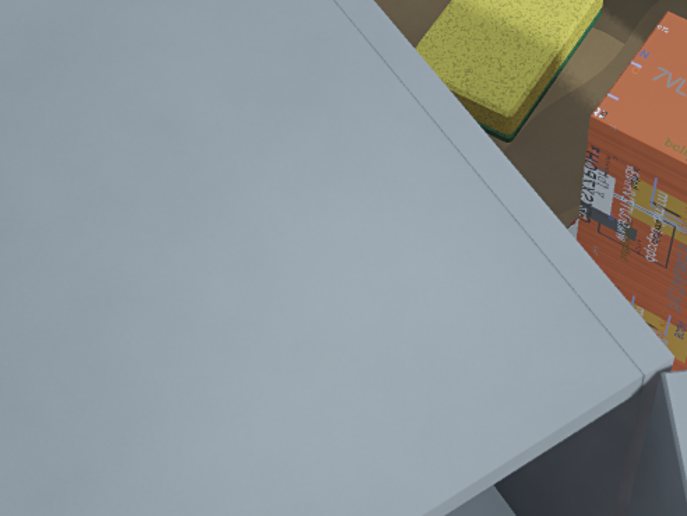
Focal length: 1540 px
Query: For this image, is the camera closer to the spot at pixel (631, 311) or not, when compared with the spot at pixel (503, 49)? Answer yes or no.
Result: Yes.
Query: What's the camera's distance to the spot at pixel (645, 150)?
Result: About 59.5 centimeters.
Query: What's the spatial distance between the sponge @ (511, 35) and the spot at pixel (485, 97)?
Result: About 4.1 centimeters.
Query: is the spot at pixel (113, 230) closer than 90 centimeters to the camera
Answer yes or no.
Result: Yes.
